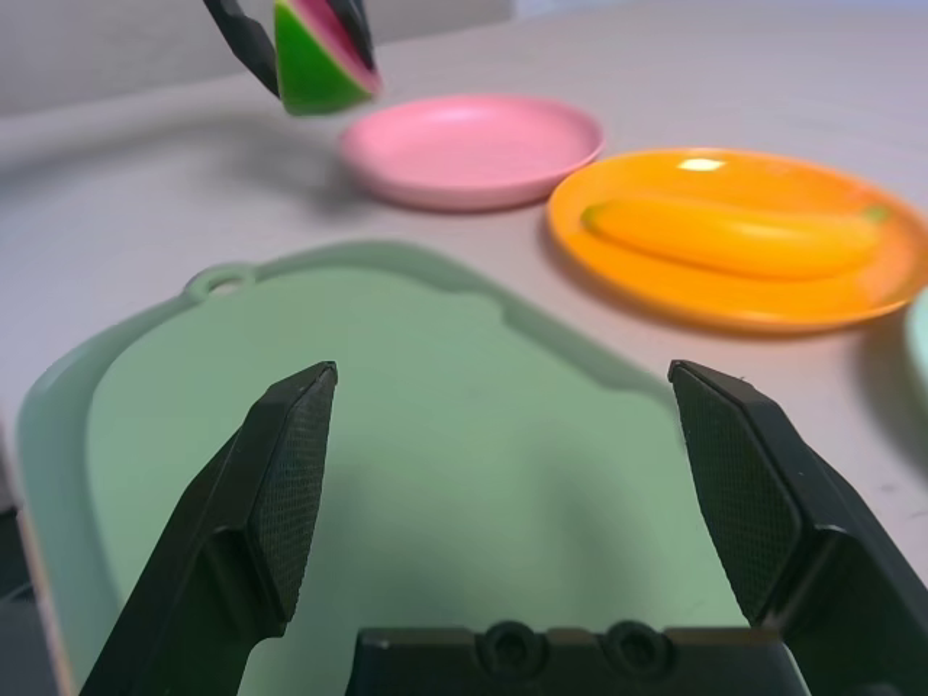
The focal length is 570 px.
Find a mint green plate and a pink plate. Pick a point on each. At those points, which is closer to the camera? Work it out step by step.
Mint green plate: pixel (508, 471), depth ~ 20.6 cm
Pink plate: pixel (469, 151), depth ~ 43.7 cm
Compare the depths: 20.6 < 43.7
Answer: mint green plate
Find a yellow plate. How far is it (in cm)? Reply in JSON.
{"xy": [748, 180], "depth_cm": 36.1}
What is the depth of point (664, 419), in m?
0.222
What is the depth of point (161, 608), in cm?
6.7
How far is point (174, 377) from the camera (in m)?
0.251
